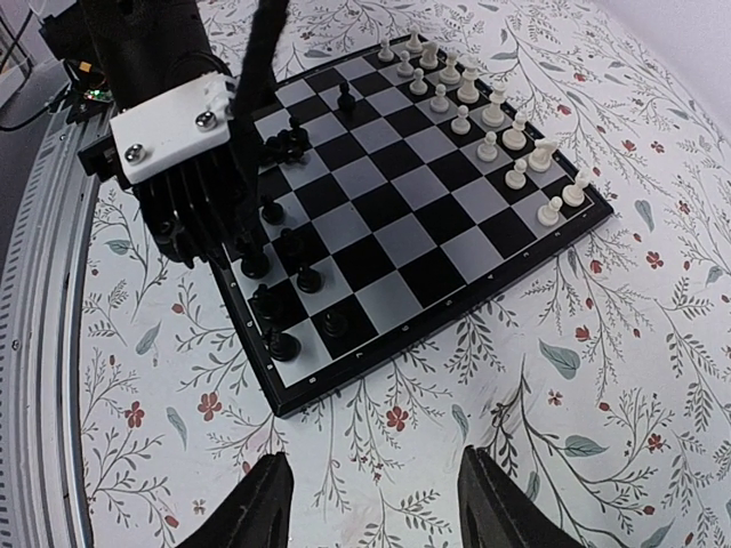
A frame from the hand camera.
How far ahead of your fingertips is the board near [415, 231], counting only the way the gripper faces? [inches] 7.3 inches
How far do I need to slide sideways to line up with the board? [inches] 1.2 inches right
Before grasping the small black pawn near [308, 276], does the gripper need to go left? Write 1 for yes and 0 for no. 1
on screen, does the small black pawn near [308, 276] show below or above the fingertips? above
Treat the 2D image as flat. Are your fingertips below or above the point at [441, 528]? above
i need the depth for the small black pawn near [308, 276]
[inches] 9.6 inches
